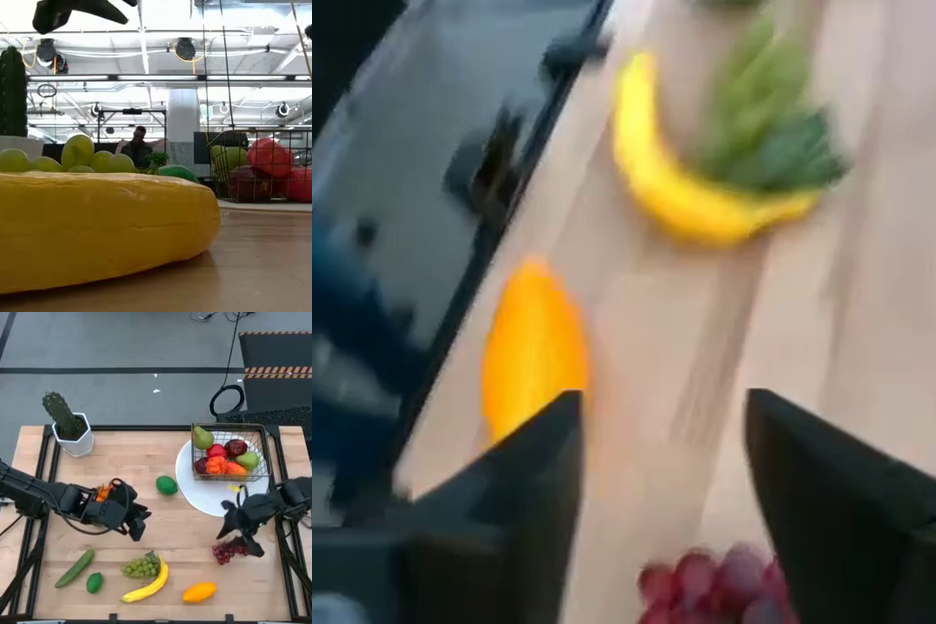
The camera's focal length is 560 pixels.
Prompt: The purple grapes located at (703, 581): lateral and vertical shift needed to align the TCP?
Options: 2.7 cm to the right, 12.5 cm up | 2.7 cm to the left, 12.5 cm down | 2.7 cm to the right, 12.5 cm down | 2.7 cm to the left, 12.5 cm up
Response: 2.7 cm to the right, 12.5 cm down

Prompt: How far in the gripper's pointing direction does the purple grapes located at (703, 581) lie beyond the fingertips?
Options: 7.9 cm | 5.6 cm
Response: 7.9 cm

